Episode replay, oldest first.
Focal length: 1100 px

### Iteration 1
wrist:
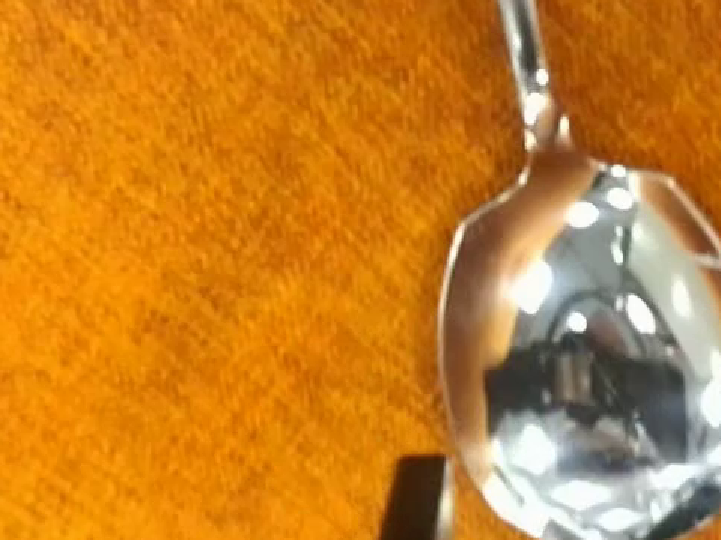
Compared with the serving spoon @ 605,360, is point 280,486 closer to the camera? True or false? false
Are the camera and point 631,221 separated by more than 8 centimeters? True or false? true
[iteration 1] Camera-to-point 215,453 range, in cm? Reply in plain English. The image puts point 215,453 at a depth of 23.9 centimeters.

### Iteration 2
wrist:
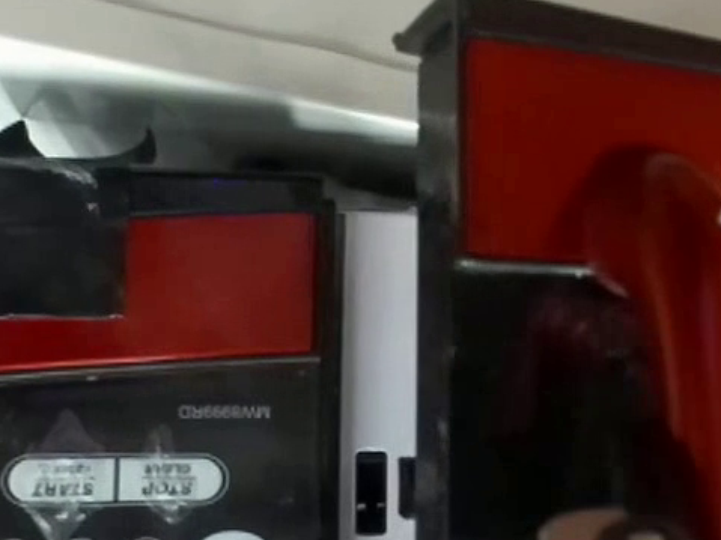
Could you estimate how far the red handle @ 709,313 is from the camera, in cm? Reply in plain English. The distance between the lens and the red handle @ 709,313 is 15.8 centimeters.
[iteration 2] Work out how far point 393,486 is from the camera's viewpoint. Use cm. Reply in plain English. The estimated depth of point 393,486 from the camera is 34.9 centimeters.
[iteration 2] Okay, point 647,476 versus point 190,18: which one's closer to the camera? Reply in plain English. Of the two, point 647,476 and point 190,18, the one nearest the camera is point 647,476.
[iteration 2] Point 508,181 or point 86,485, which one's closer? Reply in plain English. Between point 86,485 and point 508,181, the one more in the foreground is point 508,181.
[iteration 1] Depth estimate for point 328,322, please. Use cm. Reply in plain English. The depth of point 328,322 is 22.5 centimeters.
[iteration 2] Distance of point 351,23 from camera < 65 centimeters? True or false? true
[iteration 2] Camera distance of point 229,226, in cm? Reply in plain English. Point 229,226 lies at roughly 35.9 centimeters from the camera.
